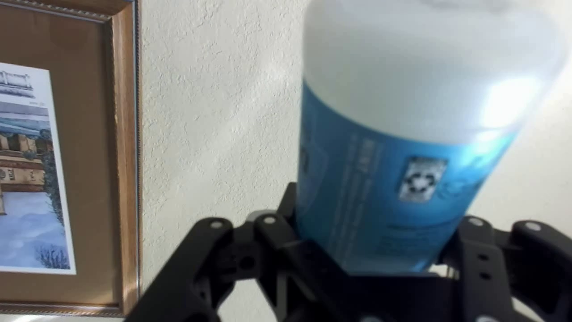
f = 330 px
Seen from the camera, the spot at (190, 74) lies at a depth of 43.5 cm.
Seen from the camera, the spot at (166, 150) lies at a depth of 48.5 cm.
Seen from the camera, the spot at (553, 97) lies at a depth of 51.3 cm.
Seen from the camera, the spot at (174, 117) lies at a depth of 46.2 cm.
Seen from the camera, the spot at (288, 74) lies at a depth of 45.0 cm.
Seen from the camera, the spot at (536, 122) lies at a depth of 53.3 cm.
